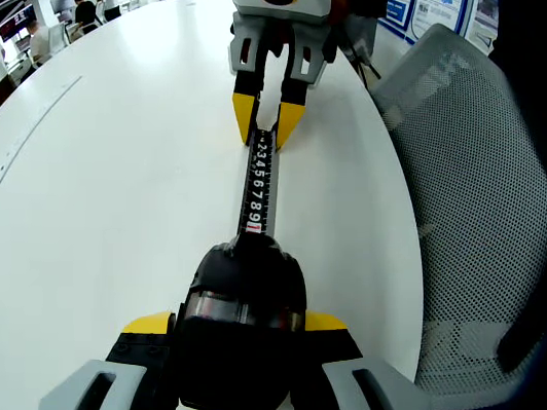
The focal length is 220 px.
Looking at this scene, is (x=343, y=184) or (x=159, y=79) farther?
(x=159, y=79)

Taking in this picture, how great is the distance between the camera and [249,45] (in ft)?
0.493

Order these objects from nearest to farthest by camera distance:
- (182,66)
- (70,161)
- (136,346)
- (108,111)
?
(136,346), (70,161), (108,111), (182,66)

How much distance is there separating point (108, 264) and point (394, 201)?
256 millimetres

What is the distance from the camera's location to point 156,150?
0.188 m

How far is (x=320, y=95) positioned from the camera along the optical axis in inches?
9.91

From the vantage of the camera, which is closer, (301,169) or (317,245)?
(317,245)

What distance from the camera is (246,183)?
169 millimetres

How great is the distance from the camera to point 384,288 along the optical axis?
5.81 inches

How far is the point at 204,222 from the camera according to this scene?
0.159m

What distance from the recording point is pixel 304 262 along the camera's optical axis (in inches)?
6.01

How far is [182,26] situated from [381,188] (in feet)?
2.043

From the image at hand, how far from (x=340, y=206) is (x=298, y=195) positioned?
37mm

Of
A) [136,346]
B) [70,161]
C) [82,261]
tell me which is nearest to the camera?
[136,346]

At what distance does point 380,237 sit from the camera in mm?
167

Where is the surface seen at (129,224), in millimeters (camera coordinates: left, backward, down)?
(117, -150, 16)

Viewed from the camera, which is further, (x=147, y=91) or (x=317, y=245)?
(x=147, y=91)

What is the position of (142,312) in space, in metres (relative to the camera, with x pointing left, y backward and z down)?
(0.091, -0.121, 0.078)

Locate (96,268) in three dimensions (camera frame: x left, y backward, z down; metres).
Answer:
(0.142, -0.129, 0.053)

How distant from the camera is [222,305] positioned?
7.0 cm

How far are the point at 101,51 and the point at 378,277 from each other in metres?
0.787

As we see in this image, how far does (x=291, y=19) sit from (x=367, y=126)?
151 millimetres

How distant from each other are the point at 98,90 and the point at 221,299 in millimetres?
403
